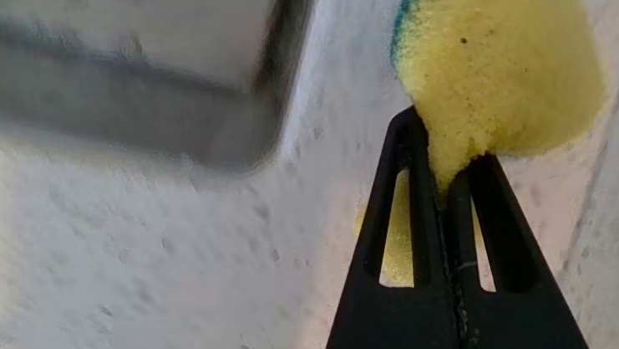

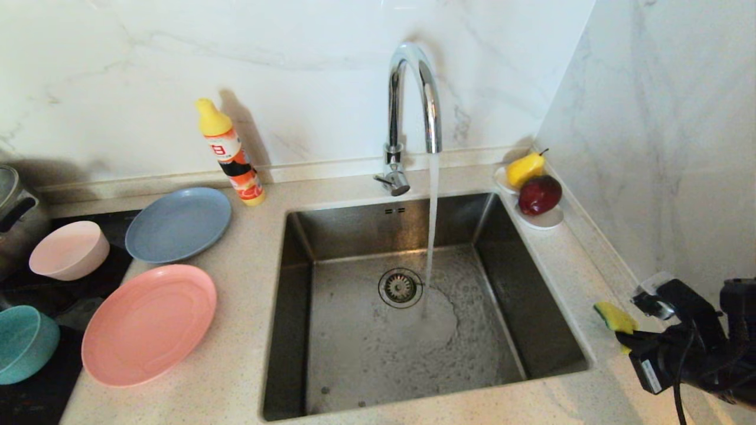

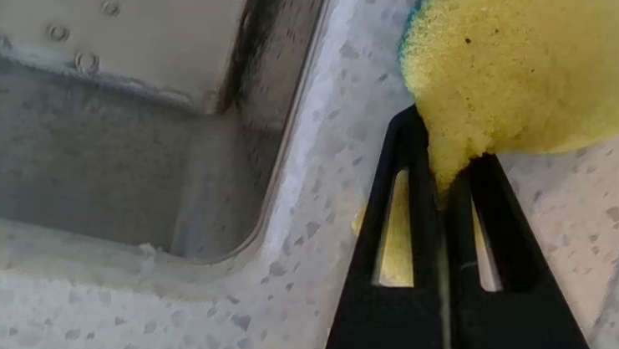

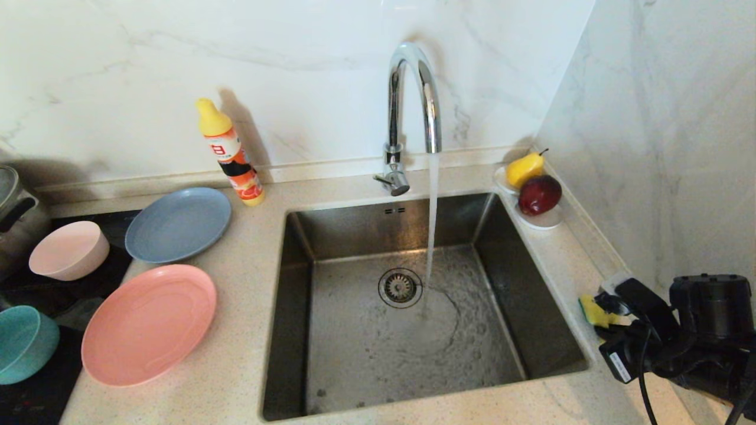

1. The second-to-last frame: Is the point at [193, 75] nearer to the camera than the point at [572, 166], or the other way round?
The point at [572, 166], it seems.
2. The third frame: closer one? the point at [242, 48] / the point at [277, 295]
The point at [277, 295] is closest.
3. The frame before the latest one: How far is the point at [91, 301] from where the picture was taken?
About 0.139 metres from the camera.
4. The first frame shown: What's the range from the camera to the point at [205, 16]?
I'd say 0.177 metres.
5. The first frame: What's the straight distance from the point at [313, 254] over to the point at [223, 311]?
I get 0.033 metres.
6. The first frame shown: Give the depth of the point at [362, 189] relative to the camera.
Roughly 0.174 metres from the viewpoint.
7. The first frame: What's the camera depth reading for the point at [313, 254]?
Somewhere near 0.176 metres.
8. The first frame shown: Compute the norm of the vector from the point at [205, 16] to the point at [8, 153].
They're about 0.069 metres apart.
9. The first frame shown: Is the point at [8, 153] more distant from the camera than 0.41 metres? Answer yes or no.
No.
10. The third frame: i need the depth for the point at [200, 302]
I'd say 0.144 metres.
